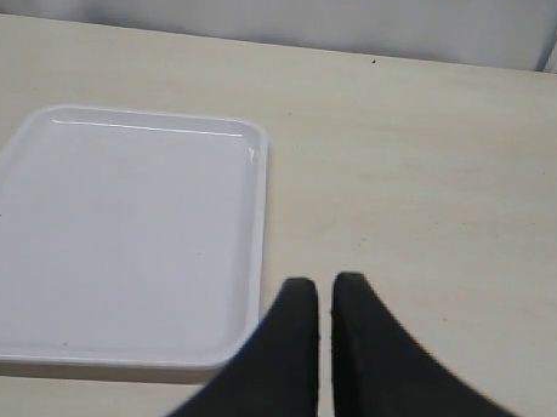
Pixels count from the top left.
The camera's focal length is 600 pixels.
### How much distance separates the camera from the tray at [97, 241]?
0.413 m.

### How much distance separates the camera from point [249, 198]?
0.464 m.

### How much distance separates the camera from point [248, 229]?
0.432 m.

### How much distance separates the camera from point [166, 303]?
0.374 m.

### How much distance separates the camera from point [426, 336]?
0.371 m.

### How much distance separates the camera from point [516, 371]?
0.355 m.

